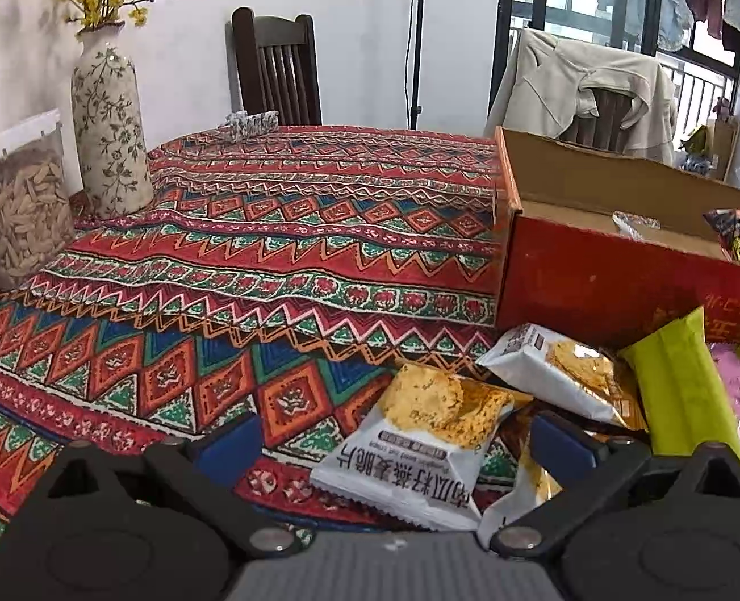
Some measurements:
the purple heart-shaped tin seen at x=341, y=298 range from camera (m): Not in view
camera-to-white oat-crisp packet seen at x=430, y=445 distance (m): 0.139
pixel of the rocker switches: Can't see any rocker switches
